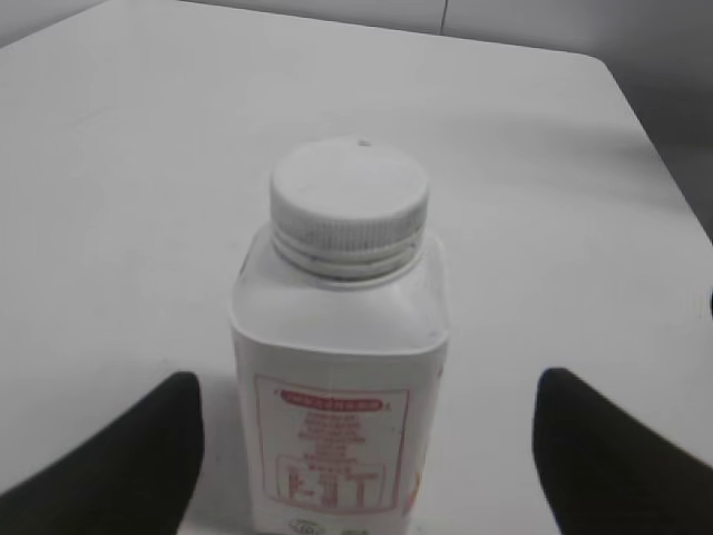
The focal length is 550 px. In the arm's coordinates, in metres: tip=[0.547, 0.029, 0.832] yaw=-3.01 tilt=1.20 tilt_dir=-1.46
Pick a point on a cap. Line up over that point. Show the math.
Cap: at (348, 195)
Where the gripper would land: (359, 486)
Offset right in the picture ~ -0.006 m
Offset up in the picture ~ 0.029 m
Picture right, in the arm's axes = (cos(yaw), sin(yaw)) = (cos(-3.01), sin(-3.01)) = (-0.991, -0.131)
Picture up, in the arm's axes = (-sin(yaw), cos(yaw)) = (0.131, -0.991)
Move = offset right * picture right + offset up * picture up = -0.006 * (-0.991, -0.131) + 0.029 * (0.131, -0.991) = (0.010, -0.028) m
Goal = tip + move = (0.547, 0.029) + (0.010, -0.028) = (0.557, 0.001) m
Distance to move = sqrt(0.010**2 + (-0.028)**2) = 0.030 m
Lined up already (within 0.02 m)? 0.030 >= 0.02, so no
